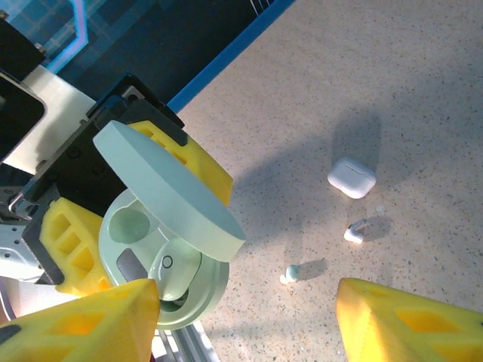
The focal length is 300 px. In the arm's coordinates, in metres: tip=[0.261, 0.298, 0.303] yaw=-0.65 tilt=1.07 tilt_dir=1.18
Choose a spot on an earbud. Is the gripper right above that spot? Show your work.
Earbud: at (176, 263)
Where the gripper would land: (360, 342)
Offset right in the image ~ -0.017 m
Offset up in the image ~ 0.008 m
Image right, in the arm's axes = (cos(yaw), sin(yaw)) = (cos(-0.65), sin(-0.65)) = (0.796, -0.605)
Image up, in the arm's axes = (-sin(yaw), cos(yaw)) = (0.605, 0.796)
Move = offset right * image right + offset up * image up = -0.017 * (0.796, -0.605) + 0.008 * (0.605, 0.796) = (-0.009, 0.017) m
Target = tip + move = (0.261, 0.298) + (-0.009, 0.017) = (0.252, 0.315) m
Length of the move = sqrt((-0.009)**2 + 0.017**2) = 0.019 m
Lined up (within 0.02 m)? 0.019 < 0.02, so yes
